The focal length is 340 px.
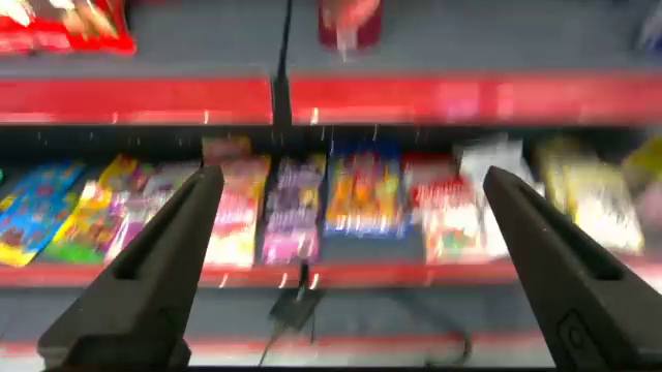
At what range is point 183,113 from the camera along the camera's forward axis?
0.34 meters

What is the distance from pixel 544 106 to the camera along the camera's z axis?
33.3 centimetres

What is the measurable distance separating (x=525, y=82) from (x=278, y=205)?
0.51 m

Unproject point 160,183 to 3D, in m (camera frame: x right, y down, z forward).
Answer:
(-0.378, -0.020, 0.754)

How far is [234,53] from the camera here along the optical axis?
1.127 ft

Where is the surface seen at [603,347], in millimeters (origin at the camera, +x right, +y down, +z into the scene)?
(60, 34, 74)

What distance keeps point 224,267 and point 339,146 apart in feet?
1.17

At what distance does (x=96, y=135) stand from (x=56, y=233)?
23.3 centimetres

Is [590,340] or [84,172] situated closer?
[590,340]

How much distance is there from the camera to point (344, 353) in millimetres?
980

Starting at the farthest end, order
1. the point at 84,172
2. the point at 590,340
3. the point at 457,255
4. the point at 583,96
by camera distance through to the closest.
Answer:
the point at 84,172 → the point at 457,255 → the point at 583,96 → the point at 590,340

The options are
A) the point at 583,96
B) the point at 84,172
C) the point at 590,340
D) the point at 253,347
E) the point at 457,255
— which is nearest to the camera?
the point at 590,340

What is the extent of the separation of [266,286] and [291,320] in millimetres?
133

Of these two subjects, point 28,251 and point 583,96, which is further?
point 28,251

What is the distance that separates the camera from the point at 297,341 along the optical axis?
3.121 ft

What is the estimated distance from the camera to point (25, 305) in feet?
3.06

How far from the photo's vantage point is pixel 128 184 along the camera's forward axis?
755 millimetres

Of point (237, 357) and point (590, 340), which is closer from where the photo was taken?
point (590, 340)

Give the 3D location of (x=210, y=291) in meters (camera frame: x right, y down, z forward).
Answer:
(-0.356, 0.296, 1.005)

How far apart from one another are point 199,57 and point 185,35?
5.3 centimetres

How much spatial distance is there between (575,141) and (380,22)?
72.7 centimetres

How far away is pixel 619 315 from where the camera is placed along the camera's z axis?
72 millimetres

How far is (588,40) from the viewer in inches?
14.13
